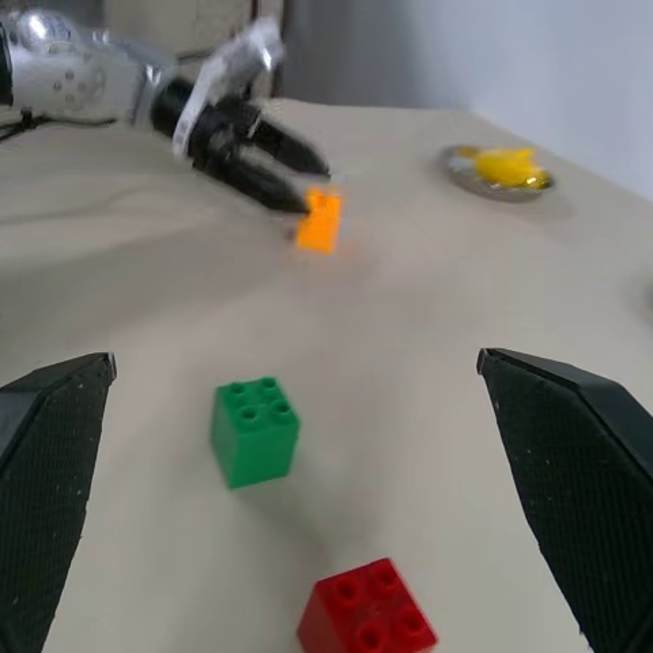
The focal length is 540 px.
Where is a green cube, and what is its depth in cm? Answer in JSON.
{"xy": [255, 431], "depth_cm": 23.1}
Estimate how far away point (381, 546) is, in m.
0.234
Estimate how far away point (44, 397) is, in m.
0.075
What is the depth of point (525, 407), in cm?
8.8
